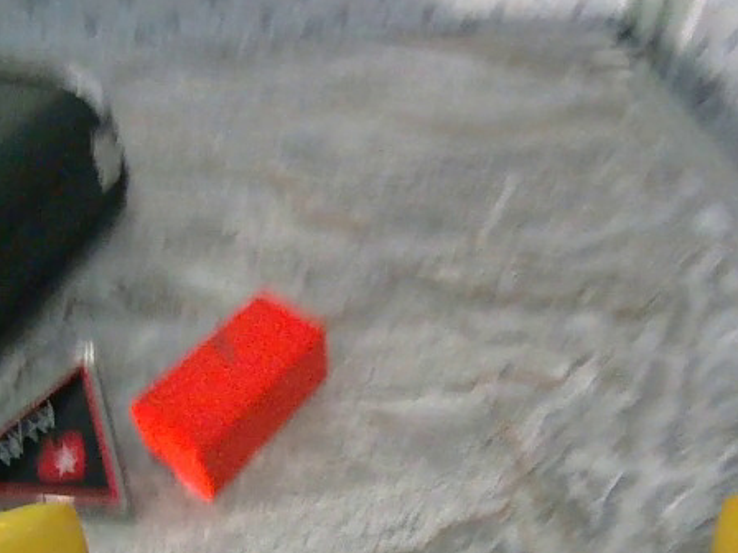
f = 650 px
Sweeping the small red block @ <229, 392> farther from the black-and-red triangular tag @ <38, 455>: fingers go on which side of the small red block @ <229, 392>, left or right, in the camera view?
Left.
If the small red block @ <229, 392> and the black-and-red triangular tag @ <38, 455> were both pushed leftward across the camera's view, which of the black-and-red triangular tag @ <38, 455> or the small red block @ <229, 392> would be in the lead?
The black-and-red triangular tag.
